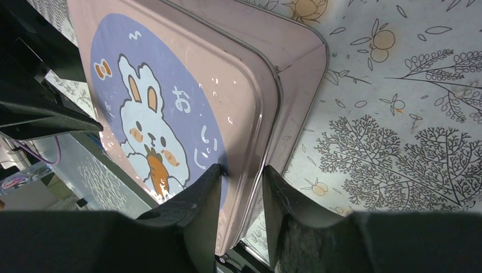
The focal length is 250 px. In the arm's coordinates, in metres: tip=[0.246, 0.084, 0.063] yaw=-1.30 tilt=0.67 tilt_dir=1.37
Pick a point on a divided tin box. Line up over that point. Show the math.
Divided tin box: at (204, 79)
Where the gripper would land: (242, 169)
Gap right in the picture ≈ -0.015 m
Gap up in the picture ≈ 0.056 m
Picture right, in the arm's axes = (cos(yaw), sin(yaw)) = (cos(-1.30), sin(-1.30)) = (0.267, -0.964)
Picture up, in the arm's axes = (-sin(yaw), cos(yaw)) = (0.964, 0.267)
Move = gap right × picture right + gap up × picture up = -0.015 × (0.267, -0.964) + 0.056 × (0.964, 0.267) = (0.050, 0.029) m
Goal = tip + move = (0.246, 0.084) + (0.050, 0.029) = (0.296, 0.113) m
Length of the move = √(0.050² + 0.029²) = 0.058 m
Lined up to begin with (within 0.02 m)? 0.058 ≥ 0.02, so no
